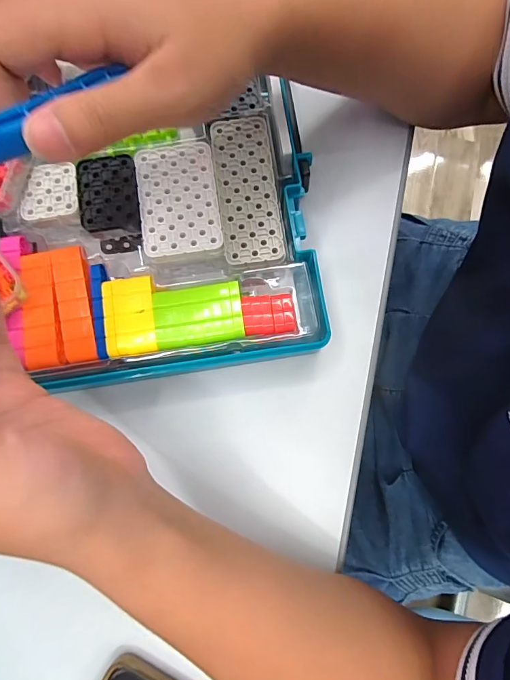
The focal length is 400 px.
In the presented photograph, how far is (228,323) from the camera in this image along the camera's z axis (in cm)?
25.4

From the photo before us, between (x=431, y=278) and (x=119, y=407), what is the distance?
0.348 m

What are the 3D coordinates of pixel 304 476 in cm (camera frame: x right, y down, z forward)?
(3.6, 9.8, 27.4)

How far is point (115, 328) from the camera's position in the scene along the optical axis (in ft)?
0.834

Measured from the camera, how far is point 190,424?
28.2 cm

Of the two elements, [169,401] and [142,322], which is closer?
[142,322]

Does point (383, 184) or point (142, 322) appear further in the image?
point (383, 184)

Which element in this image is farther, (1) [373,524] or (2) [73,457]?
(1) [373,524]

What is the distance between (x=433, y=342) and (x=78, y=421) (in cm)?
28.7

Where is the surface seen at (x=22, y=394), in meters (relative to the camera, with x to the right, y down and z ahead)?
(-0.103, 0.026, 0.186)

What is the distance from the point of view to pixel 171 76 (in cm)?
17.0

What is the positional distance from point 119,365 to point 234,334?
72 millimetres

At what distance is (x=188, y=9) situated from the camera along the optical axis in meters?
0.174

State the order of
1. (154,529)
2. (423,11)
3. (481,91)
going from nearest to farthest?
(154,529)
(423,11)
(481,91)

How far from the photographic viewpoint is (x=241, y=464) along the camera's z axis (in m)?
0.277

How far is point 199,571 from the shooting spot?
0.173 metres

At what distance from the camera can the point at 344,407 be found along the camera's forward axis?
0.916ft

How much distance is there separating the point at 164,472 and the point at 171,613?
114mm

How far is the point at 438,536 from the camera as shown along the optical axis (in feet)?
1.259

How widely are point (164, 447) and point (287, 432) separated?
87mm

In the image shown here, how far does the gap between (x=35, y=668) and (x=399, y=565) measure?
1.084 ft

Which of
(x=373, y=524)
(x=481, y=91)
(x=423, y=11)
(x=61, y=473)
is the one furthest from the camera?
(x=373, y=524)

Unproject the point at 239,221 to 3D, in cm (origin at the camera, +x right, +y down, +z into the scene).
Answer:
(-0.9, -7.4, 26.6)
